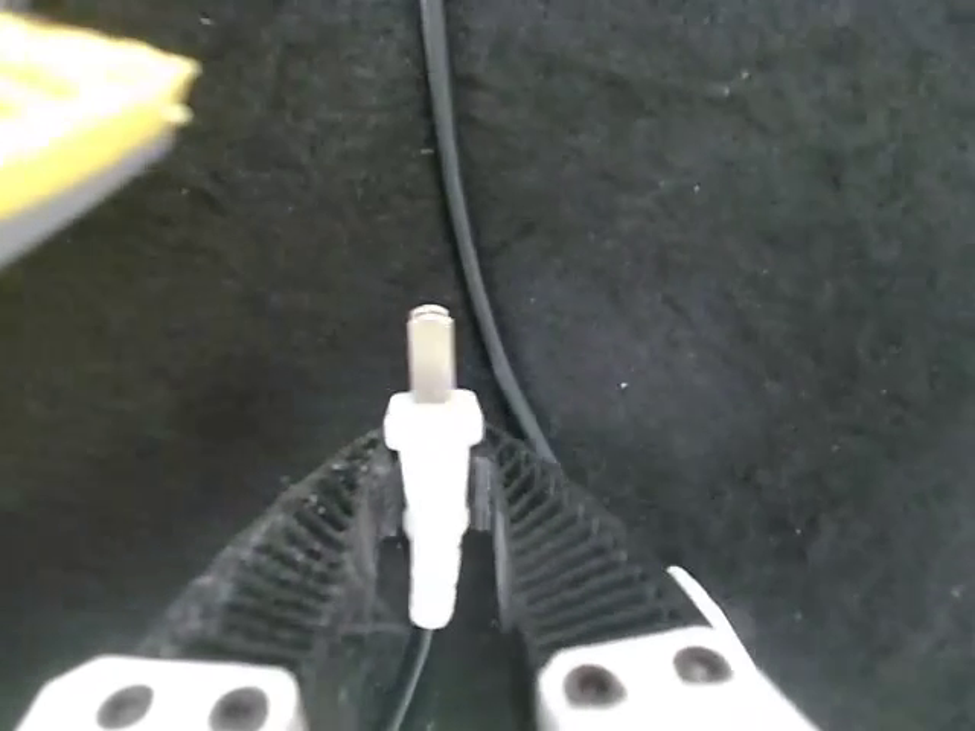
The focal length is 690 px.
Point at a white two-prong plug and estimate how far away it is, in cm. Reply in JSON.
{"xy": [430, 504], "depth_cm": 11.3}
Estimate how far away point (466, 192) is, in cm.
11.7
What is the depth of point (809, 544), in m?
0.134
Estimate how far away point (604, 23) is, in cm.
11.4
